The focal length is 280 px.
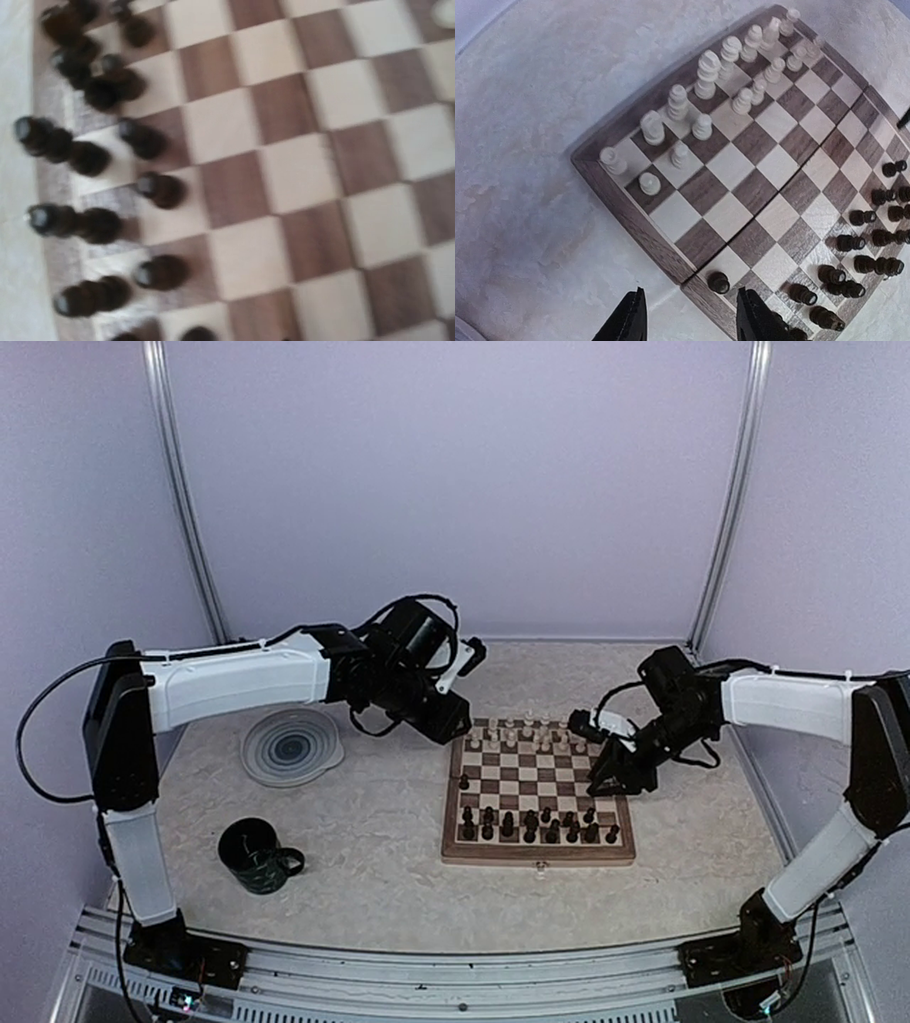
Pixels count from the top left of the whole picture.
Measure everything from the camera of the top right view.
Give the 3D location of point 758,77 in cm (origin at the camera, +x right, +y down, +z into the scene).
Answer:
(7.2, -8.8, 24.6)

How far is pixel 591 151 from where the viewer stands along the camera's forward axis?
0.745 feet

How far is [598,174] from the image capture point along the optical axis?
0.730ft

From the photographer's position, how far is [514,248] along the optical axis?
23.0 cm

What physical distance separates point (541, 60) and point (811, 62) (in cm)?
30.1

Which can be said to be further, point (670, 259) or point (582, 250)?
point (582, 250)

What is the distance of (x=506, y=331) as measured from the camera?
0.209 meters

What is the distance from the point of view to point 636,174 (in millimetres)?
223

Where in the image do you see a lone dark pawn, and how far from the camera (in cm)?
(718,283), 18.7 cm

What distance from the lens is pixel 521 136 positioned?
255 mm

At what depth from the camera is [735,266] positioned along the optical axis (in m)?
0.207

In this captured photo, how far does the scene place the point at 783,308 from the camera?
20.0 centimetres

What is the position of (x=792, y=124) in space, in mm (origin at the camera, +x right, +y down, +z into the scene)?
(99, -41, 235)

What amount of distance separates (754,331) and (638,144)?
18.3 centimetres

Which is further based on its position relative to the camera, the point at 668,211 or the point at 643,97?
the point at 643,97

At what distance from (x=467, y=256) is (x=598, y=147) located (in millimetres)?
196

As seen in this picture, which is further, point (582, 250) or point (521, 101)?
point (521, 101)

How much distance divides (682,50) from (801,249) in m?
0.230
